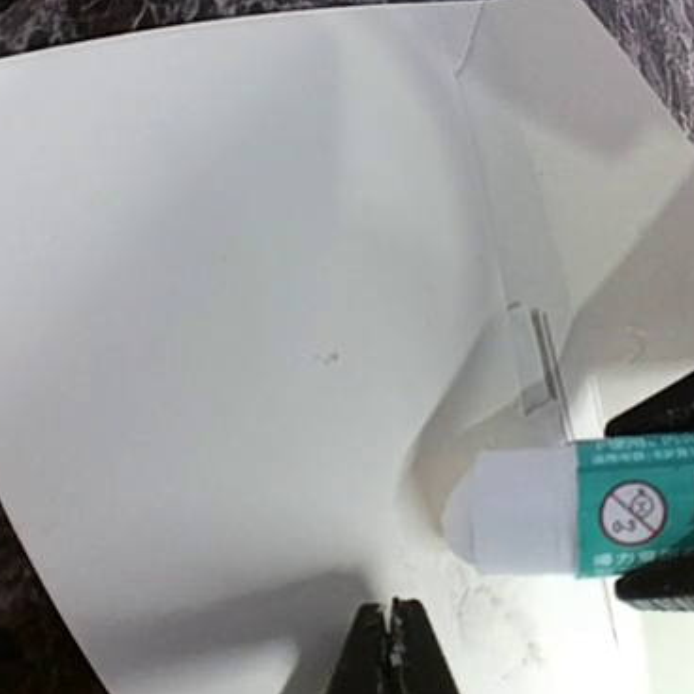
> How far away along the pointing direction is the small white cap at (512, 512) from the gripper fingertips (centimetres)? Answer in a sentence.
Only counting the approach direction, the small white cap at (512, 512) is forward of the fingertip plane by 0.7 cm.
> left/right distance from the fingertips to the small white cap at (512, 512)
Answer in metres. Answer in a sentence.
The lateral move that lines the hand up with the small white cap at (512, 512) is 0.018 m to the right.
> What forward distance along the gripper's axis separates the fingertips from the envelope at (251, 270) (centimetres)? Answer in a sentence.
The axial distance from the jaws to the envelope at (251, 270) is 1.9 cm.
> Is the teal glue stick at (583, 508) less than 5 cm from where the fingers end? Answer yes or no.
yes
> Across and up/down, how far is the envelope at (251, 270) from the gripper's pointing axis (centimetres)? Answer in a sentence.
The gripper should go 2.0 cm to the left and 5.3 cm up.
